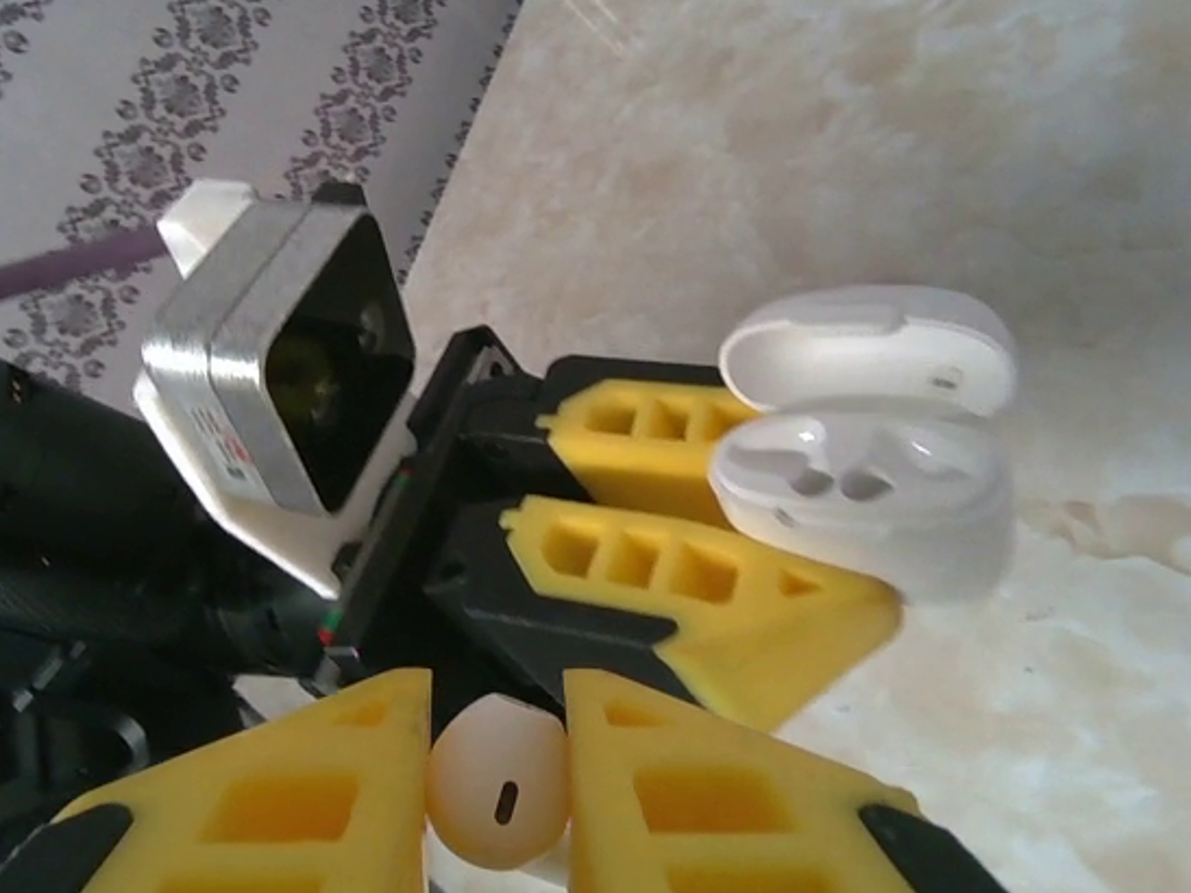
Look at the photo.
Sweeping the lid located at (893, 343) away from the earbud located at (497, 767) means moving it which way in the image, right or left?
right

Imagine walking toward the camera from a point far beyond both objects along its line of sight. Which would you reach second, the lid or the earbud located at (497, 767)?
the earbud

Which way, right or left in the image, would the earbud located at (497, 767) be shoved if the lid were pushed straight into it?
left

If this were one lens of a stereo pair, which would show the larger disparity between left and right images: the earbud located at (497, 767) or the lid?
the earbud

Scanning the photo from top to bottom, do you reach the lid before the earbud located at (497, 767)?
yes

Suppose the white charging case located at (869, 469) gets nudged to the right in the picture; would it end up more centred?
no

